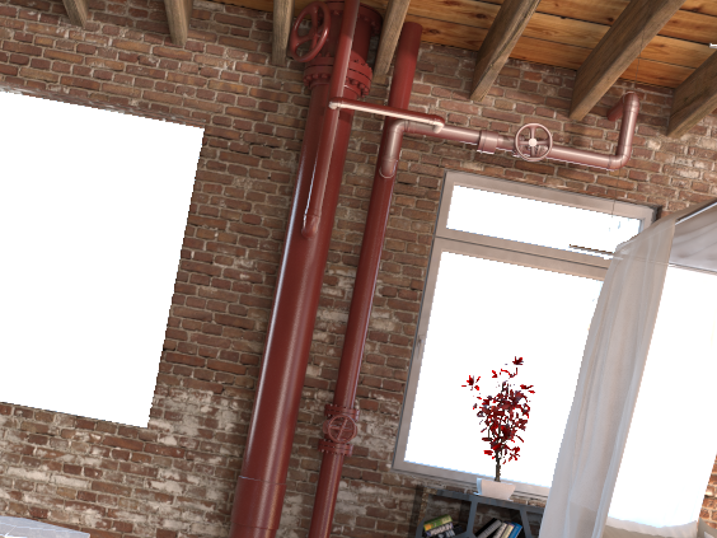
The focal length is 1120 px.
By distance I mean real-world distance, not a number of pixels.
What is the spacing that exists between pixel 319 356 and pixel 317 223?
82 cm

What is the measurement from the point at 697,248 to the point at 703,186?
1.68 metres

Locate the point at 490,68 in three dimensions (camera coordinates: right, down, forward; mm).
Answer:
(695, -1067, 6207)

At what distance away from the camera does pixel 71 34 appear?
6.56 metres

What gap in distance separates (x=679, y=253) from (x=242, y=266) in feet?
8.05

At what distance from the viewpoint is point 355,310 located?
623cm

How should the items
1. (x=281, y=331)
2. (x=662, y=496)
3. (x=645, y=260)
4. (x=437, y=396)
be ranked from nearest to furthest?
(x=645, y=260) → (x=662, y=496) → (x=281, y=331) → (x=437, y=396)

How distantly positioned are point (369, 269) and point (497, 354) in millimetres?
965

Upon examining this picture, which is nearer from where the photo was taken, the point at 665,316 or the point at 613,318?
the point at 613,318

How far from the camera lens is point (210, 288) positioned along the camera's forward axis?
643 cm

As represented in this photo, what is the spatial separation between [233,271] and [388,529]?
5.67 ft

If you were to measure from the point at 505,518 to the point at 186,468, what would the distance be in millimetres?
1851

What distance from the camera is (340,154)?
249 inches

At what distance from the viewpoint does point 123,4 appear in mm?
6616

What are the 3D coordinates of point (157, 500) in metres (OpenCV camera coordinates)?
(-1.14, 1.31, 6.23)

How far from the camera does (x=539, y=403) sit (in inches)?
259

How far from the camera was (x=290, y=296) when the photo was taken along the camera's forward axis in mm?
6143

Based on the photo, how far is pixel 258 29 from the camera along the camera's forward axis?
6657 millimetres

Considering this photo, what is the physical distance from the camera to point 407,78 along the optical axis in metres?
6.43

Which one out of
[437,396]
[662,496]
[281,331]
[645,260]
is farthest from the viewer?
[437,396]

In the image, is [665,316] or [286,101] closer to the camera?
[665,316]

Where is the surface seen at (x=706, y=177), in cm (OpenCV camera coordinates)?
(202, -52, 674)
